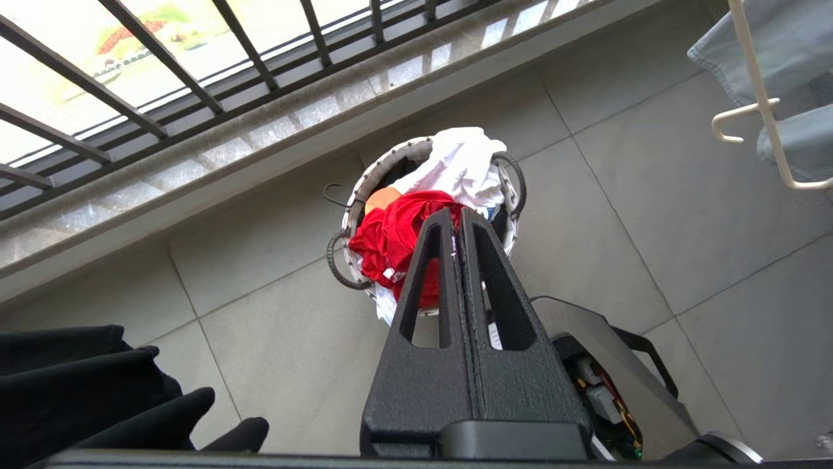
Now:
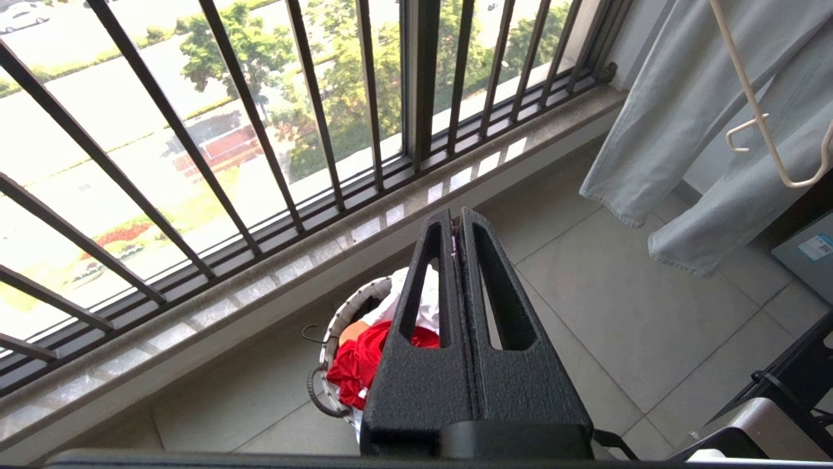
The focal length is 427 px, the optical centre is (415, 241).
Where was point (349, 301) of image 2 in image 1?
[380, 162]
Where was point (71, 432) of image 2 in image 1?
[87, 258]
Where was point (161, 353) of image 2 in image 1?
[170, 191]
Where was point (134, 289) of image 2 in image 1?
[125, 118]
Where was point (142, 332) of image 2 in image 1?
[144, 167]
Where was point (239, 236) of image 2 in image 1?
[249, 63]
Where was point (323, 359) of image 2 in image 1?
[345, 225]
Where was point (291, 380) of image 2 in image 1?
[310, 232]
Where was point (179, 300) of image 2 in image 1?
[183, 136]
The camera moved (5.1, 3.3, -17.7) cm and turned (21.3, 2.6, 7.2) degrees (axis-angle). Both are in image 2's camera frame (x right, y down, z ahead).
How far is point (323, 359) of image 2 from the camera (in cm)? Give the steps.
Match in image 1: (345, 225)
Lens distortion: small
Without the rotation = (345, 225) rotated by (-21.3, -2.6, -7.2) degrees = (329, 401)
Parallax in y = 401 - 359 = 42 px
Pixels from centre = 401 - 241 = 160 px
Depth = (focal length * move down - pixels from centre * move ahead) / parallax = (427 * 3.3 - 160 * (-17.7)) / 42 = (1409.1 - (-2832)) / 42 = 4241.1 / 42 = 101.0 cm
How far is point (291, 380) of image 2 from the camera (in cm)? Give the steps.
Match in image 1: (310, 232)
Lens distortion: small
Without the rotation = (310, 232) rotated by (-21.3, -2.6, -7.2) degrees = (291, 414)
Parallax in y = 414 - 380 = 34 px
Pixels from centre = 414 - 241 = 173 px
Depth = (focal length * move down - pixels from centre * move ahead) / parallax = (427 * 3.3 - 173 * (-17.7)) / 34 = (1409.1 - (-3062.1)) / 34 = 4471.2 / 34 = 131.5 cm
